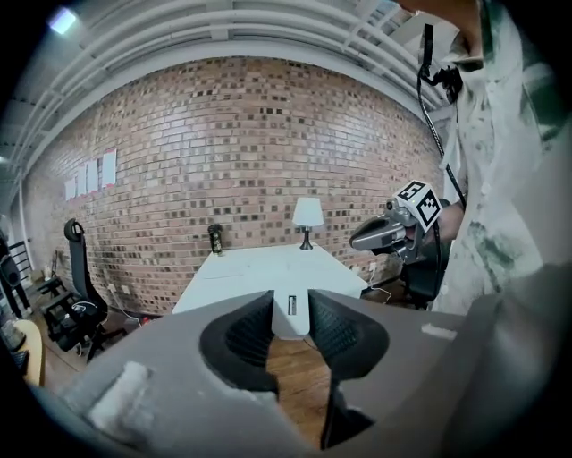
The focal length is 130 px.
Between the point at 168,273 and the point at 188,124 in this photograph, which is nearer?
the point at 188,124

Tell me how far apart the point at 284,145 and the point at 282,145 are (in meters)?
0.012

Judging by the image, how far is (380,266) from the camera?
4.063 feet

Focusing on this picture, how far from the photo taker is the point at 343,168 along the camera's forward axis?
0.935m

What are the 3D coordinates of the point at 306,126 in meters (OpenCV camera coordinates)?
(0.122, -0.708, 0.820)

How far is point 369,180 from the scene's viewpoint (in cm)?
99.8

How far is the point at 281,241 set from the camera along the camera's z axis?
0.953 metres

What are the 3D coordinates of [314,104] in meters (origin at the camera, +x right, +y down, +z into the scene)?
(0.188, -0.913, 0.790)

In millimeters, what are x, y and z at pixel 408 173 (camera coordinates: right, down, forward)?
(1259, -565, 1082)

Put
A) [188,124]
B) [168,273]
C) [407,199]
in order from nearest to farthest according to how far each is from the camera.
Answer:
[407,199], [188,124], [168,273]

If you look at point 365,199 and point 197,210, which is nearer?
point 197,210

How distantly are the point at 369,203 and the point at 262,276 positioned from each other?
1021 millimetres

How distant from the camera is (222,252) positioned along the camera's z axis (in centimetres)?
83.8

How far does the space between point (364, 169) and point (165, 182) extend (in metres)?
1.488

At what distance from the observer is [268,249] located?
2.965ft

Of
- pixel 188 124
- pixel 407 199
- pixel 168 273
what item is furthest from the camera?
pixel 168 273

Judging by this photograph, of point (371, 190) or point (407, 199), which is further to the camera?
point (371, 190)

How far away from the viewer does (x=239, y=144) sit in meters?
0.766

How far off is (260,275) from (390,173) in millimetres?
1359

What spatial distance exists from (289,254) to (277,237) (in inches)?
7.08

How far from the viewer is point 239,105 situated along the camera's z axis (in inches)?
27.57

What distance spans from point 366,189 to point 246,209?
3.155ft

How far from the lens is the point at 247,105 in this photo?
711mm
